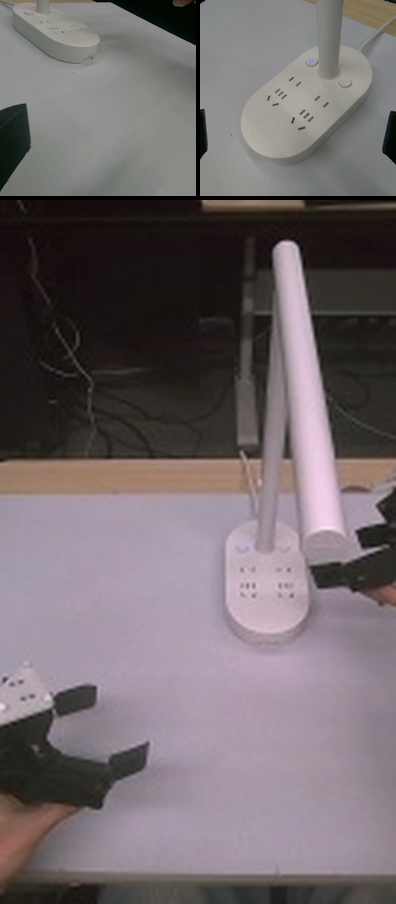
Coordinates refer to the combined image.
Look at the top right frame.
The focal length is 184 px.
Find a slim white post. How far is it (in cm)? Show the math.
Position in the image: (328, 35)
Edge pixels: (318, 39), (339, 39)
Size in the image = 339 - 318 = 21 px
Real size ≈ 2.0 cm
Depth = focal length · real size / size in the image = 184 · 2.0 / 21 = 17.5 cm
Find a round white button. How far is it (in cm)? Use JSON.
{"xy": [345, 83], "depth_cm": 21.0}
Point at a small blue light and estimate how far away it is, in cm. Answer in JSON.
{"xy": [312, 62], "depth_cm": 23.7}
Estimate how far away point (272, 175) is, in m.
0.209
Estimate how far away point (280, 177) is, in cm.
20.5
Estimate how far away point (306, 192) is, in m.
0.192
